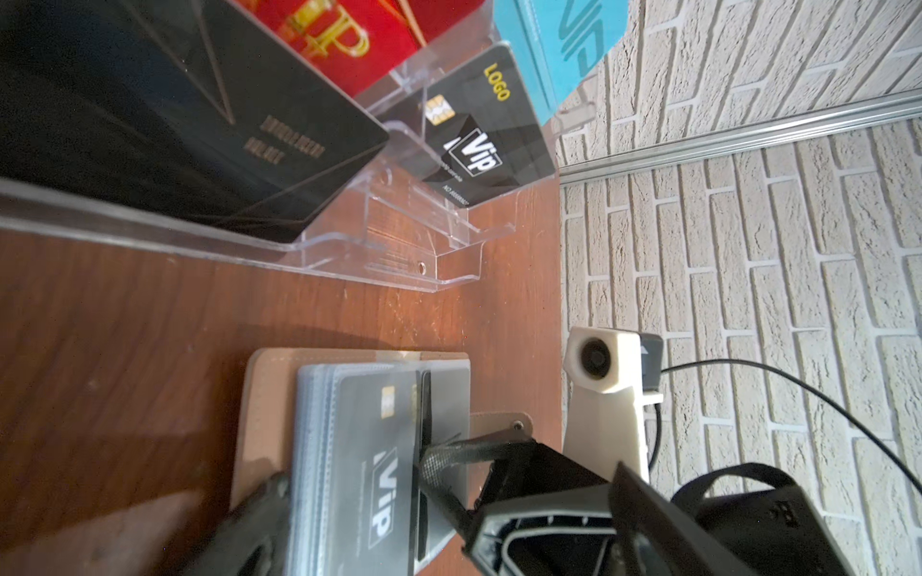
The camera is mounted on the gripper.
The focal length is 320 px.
- how should u move the fingers to reach the card holder seen at 264,399 (side, height, depth)
- Left by 5.5 cm; up by 1.9 cm; forward by 1.3 cm.
- Project the fingertip-to-grey VIP card seen at 380,449 vector onto the approach axis: how long is it?
- 2.8 cm.
- how far sideways is the grey VIP card seen at 380,449 from the tool tip
- Left by 2.7 cm.
